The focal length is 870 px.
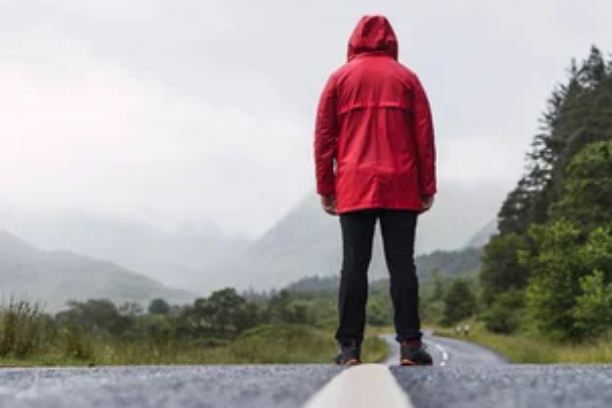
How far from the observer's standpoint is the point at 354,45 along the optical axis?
633 centimetres

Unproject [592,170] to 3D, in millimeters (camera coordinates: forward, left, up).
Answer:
(39951, -13484, 1560)

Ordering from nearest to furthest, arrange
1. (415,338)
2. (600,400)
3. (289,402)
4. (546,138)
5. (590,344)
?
(600,400) → (289,402) → (415,338) → (590,344) → (546,138)

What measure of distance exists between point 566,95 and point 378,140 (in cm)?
6187

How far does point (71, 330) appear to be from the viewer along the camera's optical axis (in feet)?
38.1

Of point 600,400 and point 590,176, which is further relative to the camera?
point 590,176

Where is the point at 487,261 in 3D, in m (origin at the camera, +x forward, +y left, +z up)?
(75.77, -15.99, -5.07)

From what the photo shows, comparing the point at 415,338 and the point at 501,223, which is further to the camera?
the point at 501,223

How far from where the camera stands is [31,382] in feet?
9.35

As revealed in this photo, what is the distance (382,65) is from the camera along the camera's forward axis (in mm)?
6194

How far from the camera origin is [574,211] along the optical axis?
136 feet

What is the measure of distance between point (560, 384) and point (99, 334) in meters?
10.9

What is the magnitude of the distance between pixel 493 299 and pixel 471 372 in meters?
74.7

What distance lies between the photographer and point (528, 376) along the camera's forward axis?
8.91 feet

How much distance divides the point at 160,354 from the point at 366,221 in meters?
7.46

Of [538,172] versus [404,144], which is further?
[538,172]

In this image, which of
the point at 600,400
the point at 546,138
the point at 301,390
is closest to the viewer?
the point at 600,400

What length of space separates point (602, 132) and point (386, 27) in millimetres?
49516

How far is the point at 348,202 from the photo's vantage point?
5955mm

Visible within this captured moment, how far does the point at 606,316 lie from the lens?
32.2 metres

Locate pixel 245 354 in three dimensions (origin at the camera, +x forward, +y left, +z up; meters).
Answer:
(21.84, 1.45, -3.69)

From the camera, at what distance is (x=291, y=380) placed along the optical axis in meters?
2.82

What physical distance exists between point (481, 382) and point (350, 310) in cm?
359
